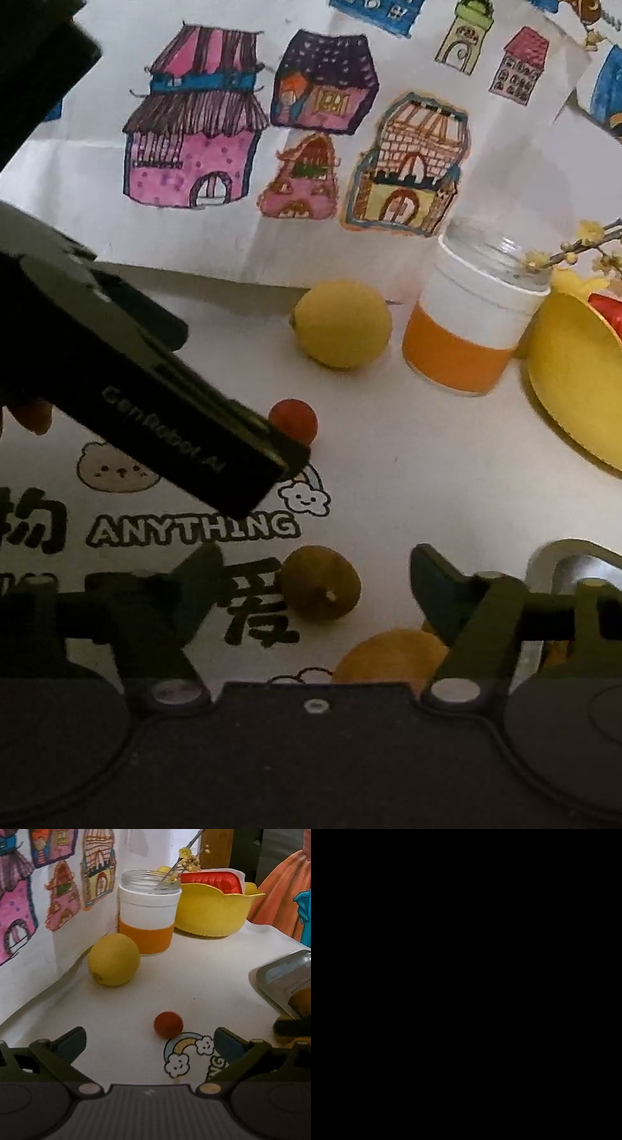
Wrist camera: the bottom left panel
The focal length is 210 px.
**Question:** I want to know how far the yellow lemon at 114,960 is from the camera. Answer in cm. Tell me briefly.
**Answer:** It's roughly 20.2 cm from the lens.

**Question:** Any idea how wide the small red tomato at 168,1025 is (cm)? Tell me briefly.
**Answer:** About 2.5 cm, judging by the image.

**Question:** I'm curious how wide the yellow lemon at 114,960 is. Answer in cm. Tell me briefly.
**Answer:** My estimate is 5.5 cm.

**Question:** Which object lies further away from the lens, the yellow bowl at 215,911 or the small red tomato at 168,1025? Tell me briefly.
**Answer:** That would be the yellow bowl.

